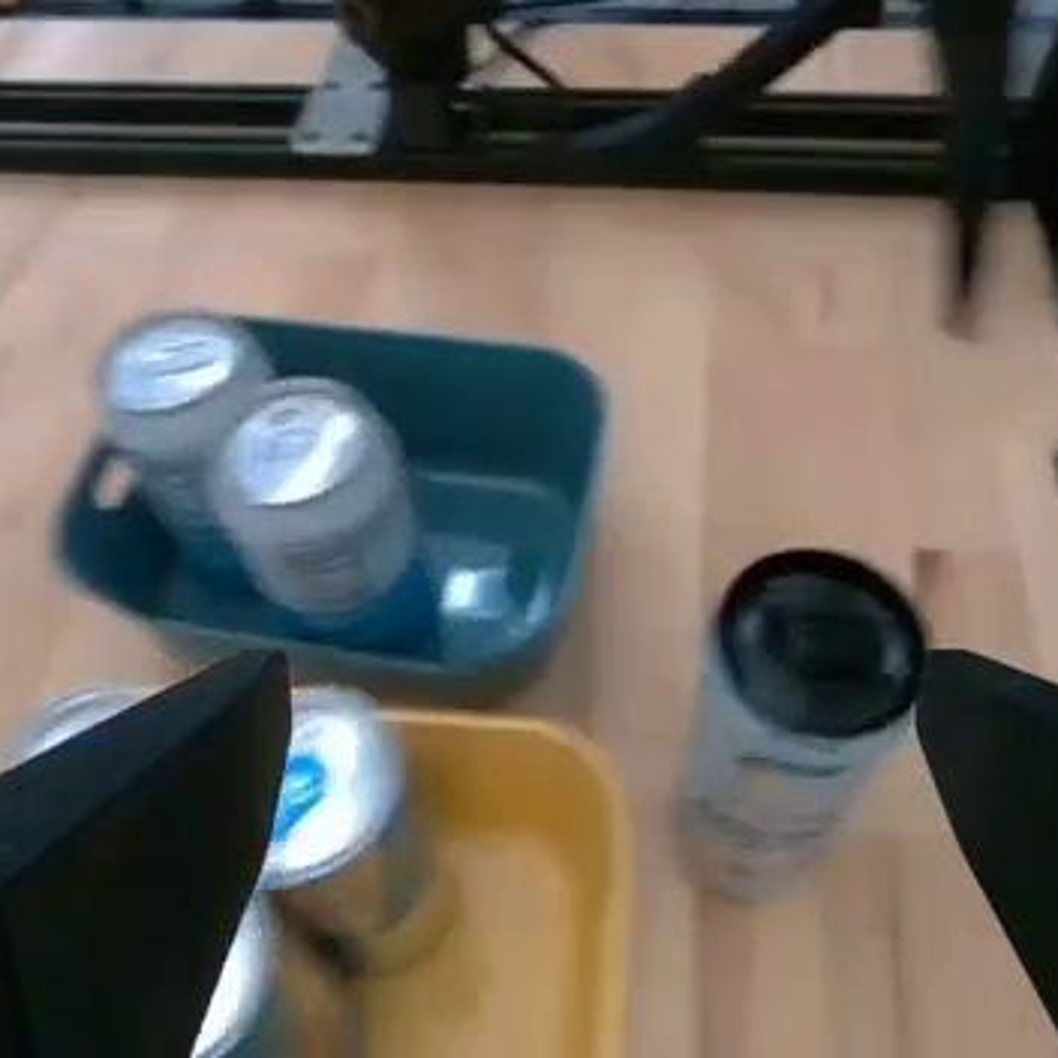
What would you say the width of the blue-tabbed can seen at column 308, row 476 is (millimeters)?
~64 millimeters

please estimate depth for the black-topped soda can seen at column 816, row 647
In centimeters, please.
~24.6 centimeters

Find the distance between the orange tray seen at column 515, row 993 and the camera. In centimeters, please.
~34.1 centimeters

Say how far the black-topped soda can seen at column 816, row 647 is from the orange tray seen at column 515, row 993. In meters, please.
~0.182 meters

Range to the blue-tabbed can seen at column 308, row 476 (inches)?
~12.8 inches

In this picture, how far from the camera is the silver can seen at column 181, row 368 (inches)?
~14.1 inches

